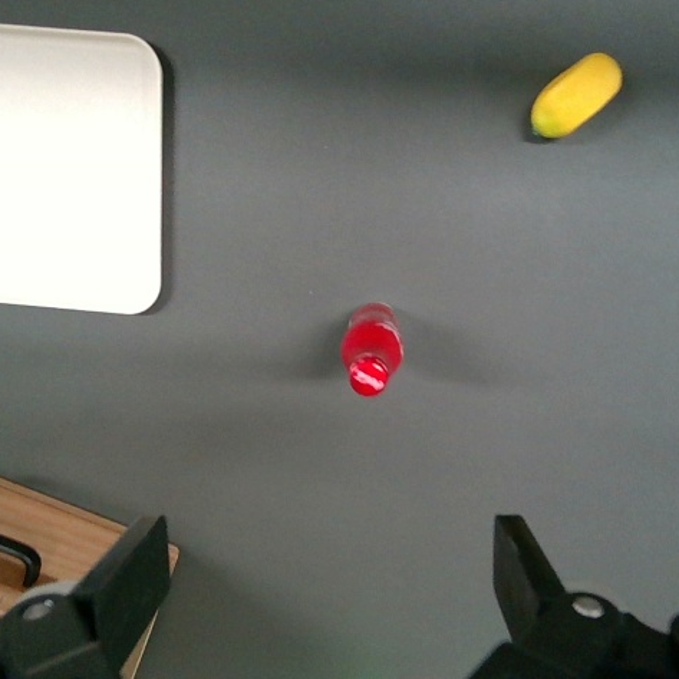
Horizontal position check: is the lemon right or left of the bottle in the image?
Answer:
right
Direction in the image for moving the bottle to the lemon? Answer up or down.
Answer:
up
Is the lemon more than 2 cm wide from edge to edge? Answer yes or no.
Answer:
yes
